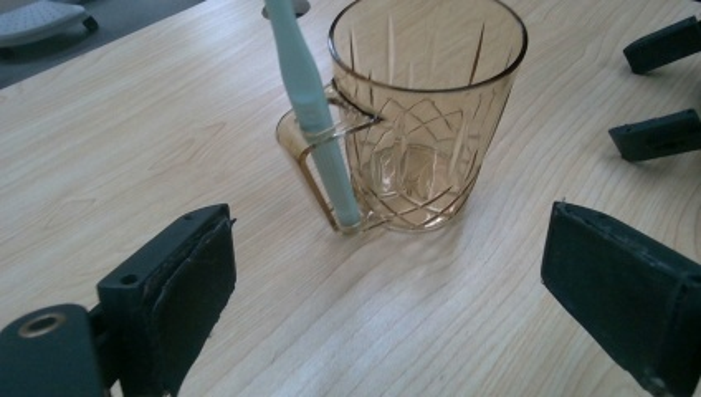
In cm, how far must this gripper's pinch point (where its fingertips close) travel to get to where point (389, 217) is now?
8.3

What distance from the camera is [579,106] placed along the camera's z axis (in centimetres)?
25.5

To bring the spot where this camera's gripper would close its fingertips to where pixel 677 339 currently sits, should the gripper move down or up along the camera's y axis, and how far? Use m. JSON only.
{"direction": "down", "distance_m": 0.017}

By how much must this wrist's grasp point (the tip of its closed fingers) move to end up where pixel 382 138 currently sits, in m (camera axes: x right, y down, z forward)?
(0.003, -0.032, 0.031)

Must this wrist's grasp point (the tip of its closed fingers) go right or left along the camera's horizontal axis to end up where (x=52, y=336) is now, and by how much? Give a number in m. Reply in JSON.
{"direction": "left", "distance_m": 0.057}

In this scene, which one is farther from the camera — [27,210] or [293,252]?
[27,210]

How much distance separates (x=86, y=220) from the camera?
0.23 meters

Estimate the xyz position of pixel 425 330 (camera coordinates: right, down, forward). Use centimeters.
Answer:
(3.6, 6.3, 17.2)

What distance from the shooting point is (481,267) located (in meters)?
0.19

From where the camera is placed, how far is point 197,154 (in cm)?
25.2

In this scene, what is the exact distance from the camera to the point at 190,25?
35.8cm

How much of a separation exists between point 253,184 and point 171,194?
0.05 m

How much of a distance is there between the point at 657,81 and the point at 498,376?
254mm

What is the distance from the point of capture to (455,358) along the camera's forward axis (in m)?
0.16

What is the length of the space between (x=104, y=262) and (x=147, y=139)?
100mm

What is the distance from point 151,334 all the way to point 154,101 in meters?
0.28

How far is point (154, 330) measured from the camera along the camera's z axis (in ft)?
0.20

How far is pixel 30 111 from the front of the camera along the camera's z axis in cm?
29.4

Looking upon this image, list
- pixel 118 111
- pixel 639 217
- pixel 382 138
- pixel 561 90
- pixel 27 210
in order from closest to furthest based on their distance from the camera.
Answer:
pixel 382 138 < pixel 639 217 < pixel 27 210 < pixel 561 90 < pixel 118 111

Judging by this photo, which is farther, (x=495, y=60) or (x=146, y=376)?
(x=495, y=60)

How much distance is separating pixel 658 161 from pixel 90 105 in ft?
1.37

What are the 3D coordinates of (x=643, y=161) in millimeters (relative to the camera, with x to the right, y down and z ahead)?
(183, -23, 222)

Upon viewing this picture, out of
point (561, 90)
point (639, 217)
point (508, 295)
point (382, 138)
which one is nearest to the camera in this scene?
point (382, 138)

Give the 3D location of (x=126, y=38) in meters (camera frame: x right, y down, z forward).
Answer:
(-0.222, -0.158, 0.352)

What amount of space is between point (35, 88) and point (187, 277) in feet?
1.18

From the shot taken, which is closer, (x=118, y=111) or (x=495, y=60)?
(x=495, y=60)

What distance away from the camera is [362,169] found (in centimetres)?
16.9
